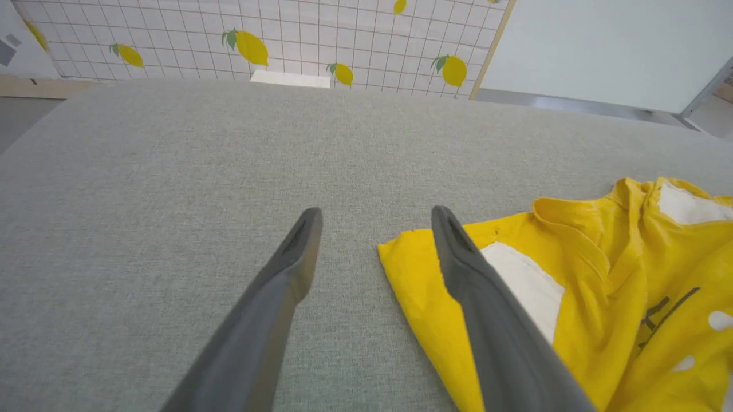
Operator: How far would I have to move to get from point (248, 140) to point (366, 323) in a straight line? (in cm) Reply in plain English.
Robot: Around 20.2 cm.
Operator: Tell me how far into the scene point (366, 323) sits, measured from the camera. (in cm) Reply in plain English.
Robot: Somewhere near 17.1 cm.
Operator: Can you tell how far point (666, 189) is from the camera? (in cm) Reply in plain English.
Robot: Approximately 25.6 cm.
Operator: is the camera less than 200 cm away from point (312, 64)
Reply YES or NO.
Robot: YES
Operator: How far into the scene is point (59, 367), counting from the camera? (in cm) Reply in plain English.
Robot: The depth is 13.8 cm.
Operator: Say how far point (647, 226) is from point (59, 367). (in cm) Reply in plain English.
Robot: Roughly 40.8 cm in a straight line.
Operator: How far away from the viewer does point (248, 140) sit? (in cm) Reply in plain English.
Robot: About 27.4 cm.
